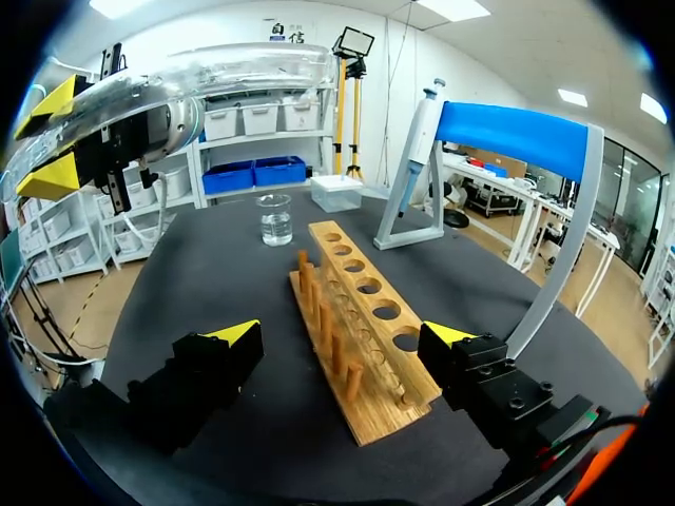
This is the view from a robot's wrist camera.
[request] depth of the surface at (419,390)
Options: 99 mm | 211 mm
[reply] 99 mm
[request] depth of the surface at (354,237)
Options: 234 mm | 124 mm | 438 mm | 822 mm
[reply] 438 mm
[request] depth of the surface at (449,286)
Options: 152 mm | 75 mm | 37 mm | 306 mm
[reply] 306 mm
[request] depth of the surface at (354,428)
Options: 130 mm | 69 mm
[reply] 130 mm
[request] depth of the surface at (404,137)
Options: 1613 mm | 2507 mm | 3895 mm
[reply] 2507 mm
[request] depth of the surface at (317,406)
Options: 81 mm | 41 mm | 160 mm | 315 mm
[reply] 160 mm
